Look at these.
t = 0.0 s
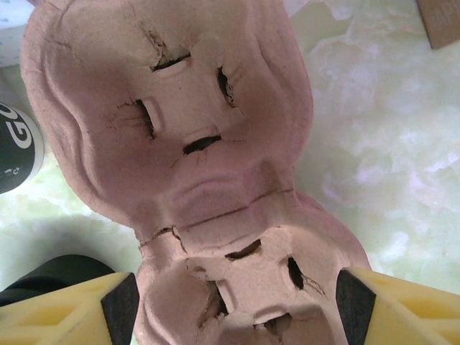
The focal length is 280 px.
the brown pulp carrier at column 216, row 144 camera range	147 mm
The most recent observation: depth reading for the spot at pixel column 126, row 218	117 mm
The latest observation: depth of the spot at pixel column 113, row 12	111 mm
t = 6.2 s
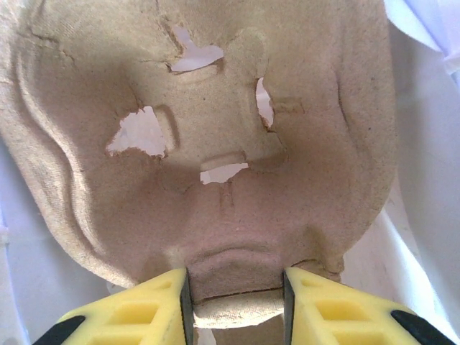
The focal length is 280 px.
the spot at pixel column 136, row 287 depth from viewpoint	77 mm
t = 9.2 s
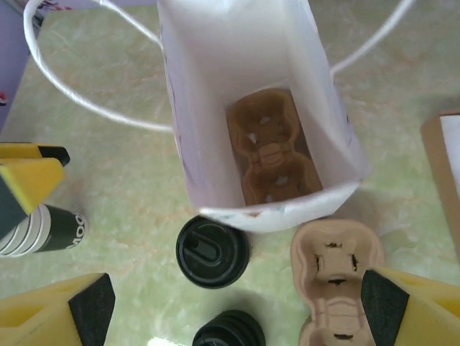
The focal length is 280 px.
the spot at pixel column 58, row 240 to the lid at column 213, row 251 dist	290 mm
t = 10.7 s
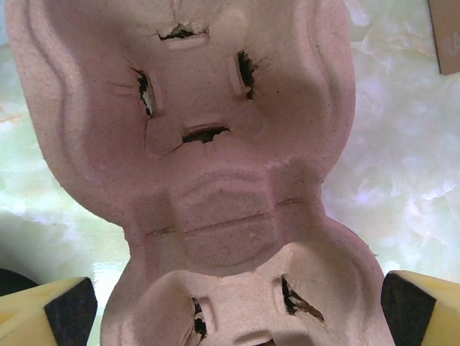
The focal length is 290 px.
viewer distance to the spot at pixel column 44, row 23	80 mm
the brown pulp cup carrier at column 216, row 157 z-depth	99 mm
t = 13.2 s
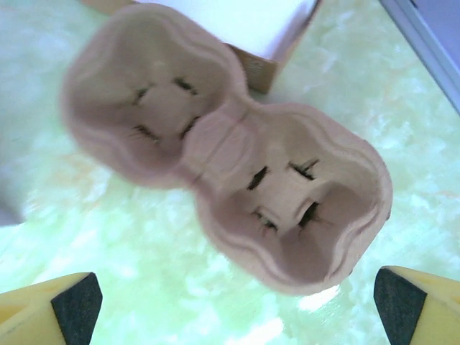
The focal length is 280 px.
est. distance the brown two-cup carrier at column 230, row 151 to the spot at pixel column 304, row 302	155 mm
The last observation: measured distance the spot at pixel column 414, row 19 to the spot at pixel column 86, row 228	374 mm
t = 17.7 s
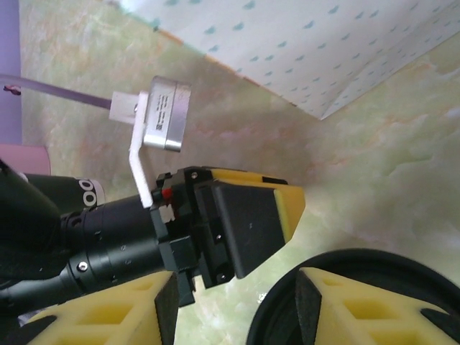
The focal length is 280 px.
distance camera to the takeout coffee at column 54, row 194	339 mm
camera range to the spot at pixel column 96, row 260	165 mm
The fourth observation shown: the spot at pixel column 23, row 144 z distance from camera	159 mm
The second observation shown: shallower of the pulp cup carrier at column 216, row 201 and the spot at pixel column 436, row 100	the pulp cup carrier at column 216, row 201
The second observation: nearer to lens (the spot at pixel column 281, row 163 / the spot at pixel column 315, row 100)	the spot at pixel column 315, row 100
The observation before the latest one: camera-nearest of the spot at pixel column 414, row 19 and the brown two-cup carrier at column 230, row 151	the brown two-cup carrier at column 230, row 151
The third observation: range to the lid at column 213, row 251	319 mm
